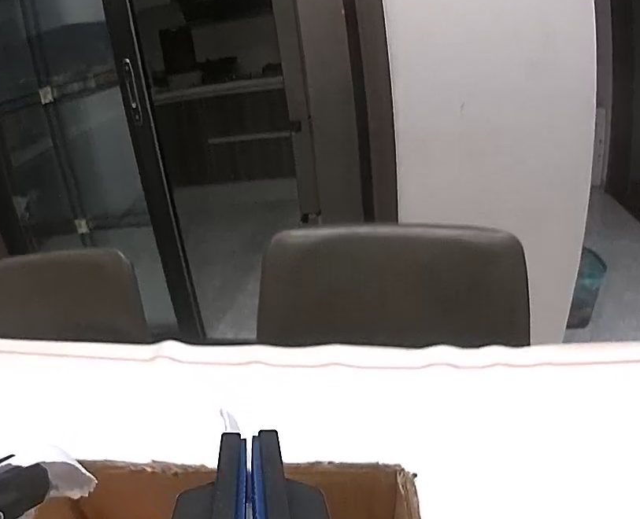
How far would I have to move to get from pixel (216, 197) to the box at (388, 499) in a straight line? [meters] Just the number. 3.27
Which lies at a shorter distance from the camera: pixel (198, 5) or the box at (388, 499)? box at (388, 499)
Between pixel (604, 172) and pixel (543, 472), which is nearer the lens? pixel (543, 472)
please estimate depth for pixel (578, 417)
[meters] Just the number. 0.47
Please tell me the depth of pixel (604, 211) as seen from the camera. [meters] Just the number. 2.88
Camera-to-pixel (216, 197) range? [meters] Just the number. 3.39
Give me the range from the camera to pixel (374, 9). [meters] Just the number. 1.14
